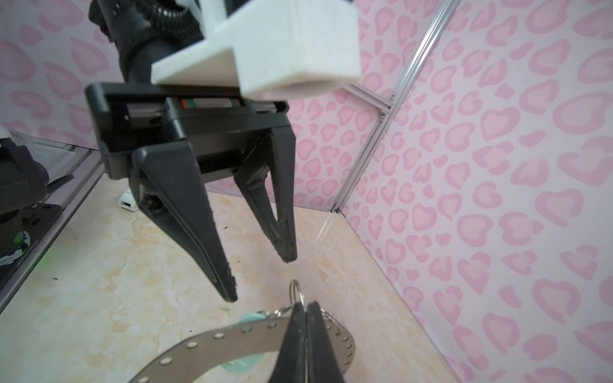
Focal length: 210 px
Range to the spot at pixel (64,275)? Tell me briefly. The camera is 30.2 cm from the spot at pixel (64,275).
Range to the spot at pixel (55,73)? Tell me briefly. The camera is 44.2 cm from the spot at pixel (55,73).
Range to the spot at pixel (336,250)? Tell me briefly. The camera is 62.8 cm from the spot at pixel (336,250).
